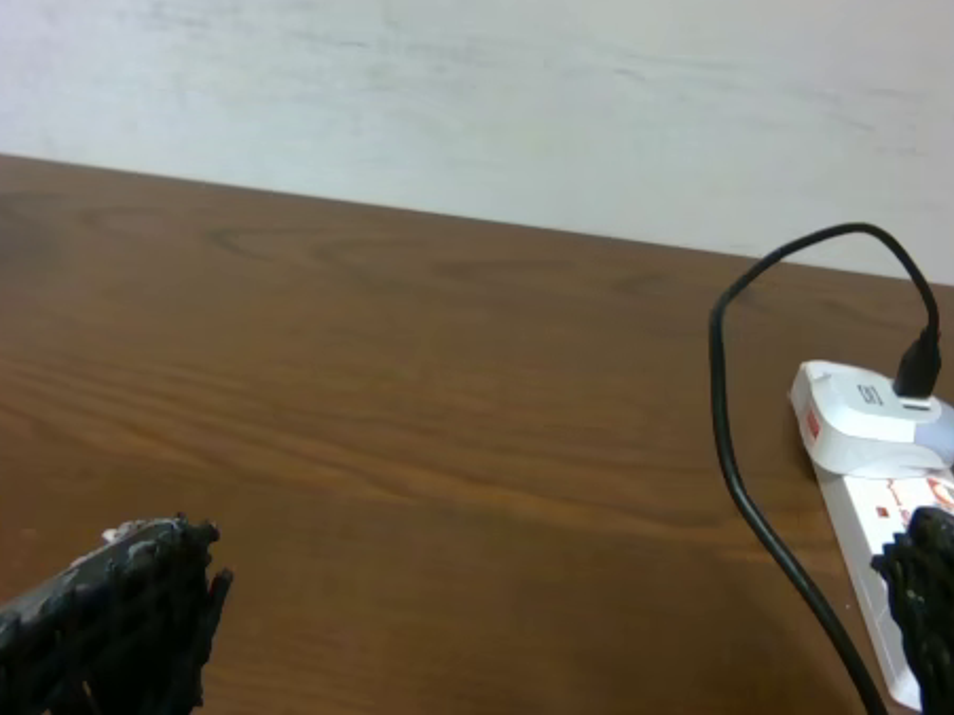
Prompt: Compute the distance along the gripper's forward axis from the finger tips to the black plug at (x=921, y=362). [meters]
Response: 0.226m

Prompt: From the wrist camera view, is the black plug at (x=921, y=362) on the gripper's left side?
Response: nope

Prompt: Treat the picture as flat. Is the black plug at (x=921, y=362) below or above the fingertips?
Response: above

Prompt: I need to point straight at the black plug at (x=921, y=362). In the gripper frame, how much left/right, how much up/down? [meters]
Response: 0.185m to the right; 0.081m down

